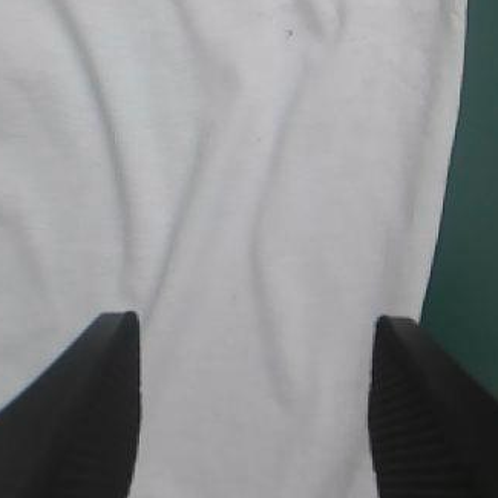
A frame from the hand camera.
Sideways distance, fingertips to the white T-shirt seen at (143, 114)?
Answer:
0.051 m to the left
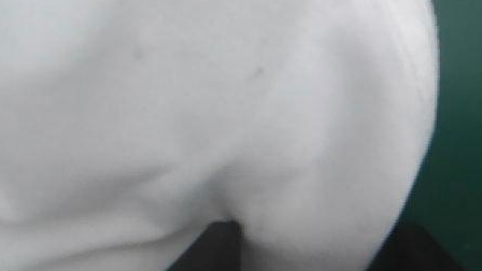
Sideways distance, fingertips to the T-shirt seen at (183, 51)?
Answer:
0.028 m to the left
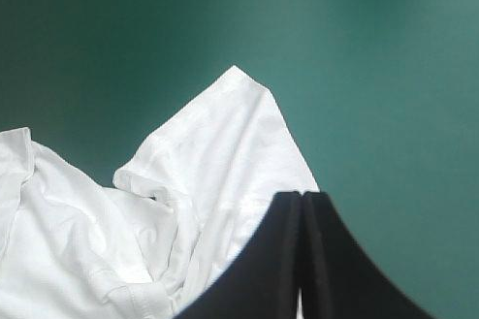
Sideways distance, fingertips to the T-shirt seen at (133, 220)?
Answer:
0.157 m to the left
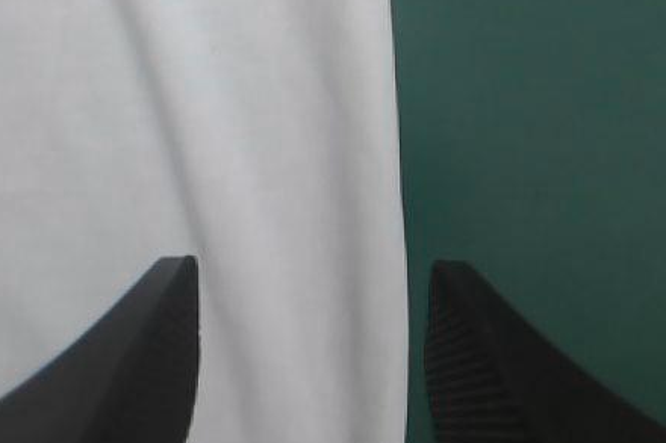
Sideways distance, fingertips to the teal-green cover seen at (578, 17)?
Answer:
0.099 m to the right
